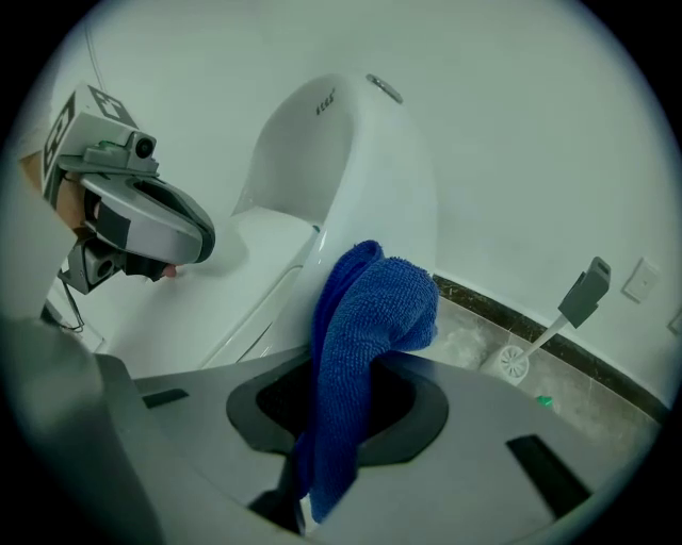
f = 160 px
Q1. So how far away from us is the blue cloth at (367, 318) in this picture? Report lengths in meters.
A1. 0.080 m

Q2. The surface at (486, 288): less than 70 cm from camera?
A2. yes

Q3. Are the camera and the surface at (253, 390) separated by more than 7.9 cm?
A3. no

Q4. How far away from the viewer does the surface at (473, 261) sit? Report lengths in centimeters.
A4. 39.9 cm

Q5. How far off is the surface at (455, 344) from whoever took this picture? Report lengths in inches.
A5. 16.3 in

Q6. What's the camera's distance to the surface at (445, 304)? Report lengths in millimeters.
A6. 523 mm

